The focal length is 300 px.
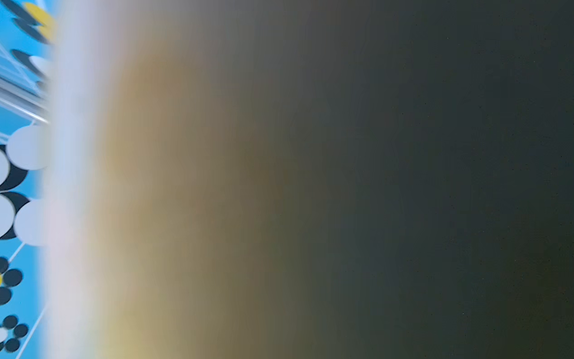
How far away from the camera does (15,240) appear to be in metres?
0.520

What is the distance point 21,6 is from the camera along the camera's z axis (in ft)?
0.803

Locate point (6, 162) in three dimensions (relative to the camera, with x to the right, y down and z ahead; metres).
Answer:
(-0.510, -0.029, 0.522)

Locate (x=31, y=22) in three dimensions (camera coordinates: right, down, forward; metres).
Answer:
(-0.240, -0.138, 0.264)

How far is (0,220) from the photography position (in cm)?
51.2

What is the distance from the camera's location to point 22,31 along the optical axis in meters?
0.293

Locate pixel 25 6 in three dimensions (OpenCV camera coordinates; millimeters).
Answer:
(-224, -138, 239)

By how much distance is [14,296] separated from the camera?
1.682 ft

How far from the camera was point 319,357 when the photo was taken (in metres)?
0.085

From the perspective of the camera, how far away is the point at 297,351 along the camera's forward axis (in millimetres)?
79

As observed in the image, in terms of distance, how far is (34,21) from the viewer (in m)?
0.261

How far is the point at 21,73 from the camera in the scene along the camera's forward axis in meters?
0.433
